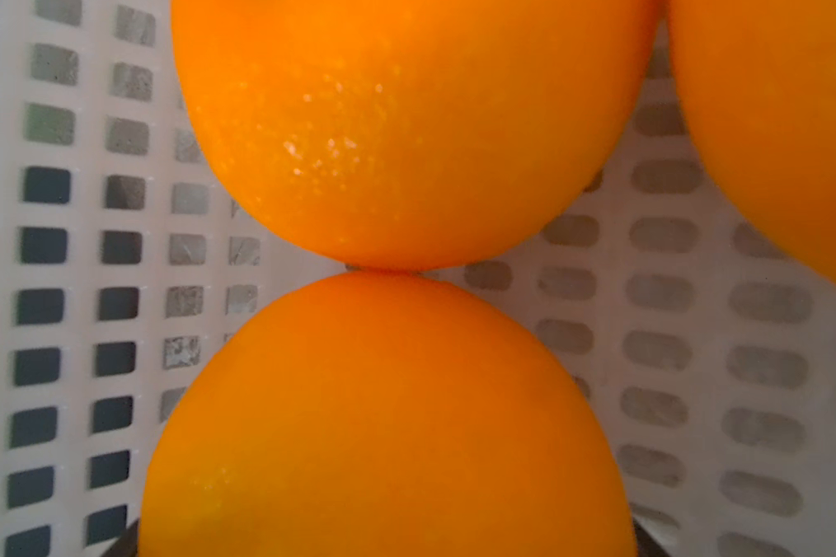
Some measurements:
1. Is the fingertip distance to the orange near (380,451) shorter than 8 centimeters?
Yep.
